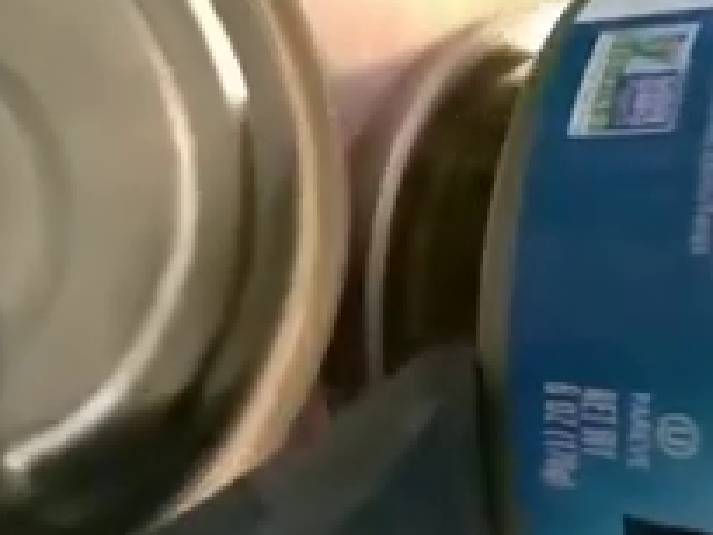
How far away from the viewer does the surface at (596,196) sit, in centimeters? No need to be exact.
9 cm

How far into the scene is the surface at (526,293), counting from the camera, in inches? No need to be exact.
4 in

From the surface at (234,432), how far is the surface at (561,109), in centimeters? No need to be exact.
4 cm

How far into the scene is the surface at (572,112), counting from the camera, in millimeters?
96 mm

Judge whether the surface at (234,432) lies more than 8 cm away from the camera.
Yes

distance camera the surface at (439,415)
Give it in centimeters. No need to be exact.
9 cm

